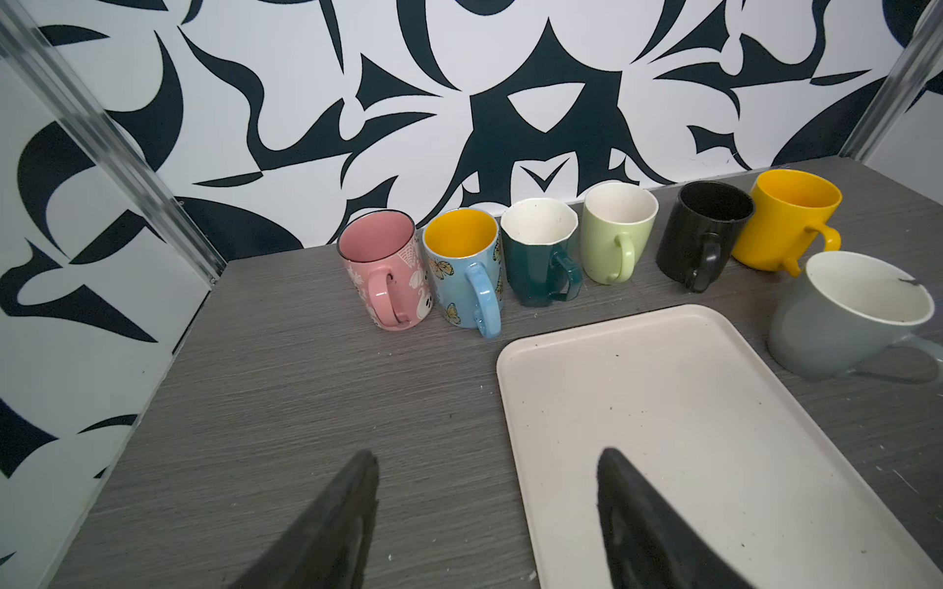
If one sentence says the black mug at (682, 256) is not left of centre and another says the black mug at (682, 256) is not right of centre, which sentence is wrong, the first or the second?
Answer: The second
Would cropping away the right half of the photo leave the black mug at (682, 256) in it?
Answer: No
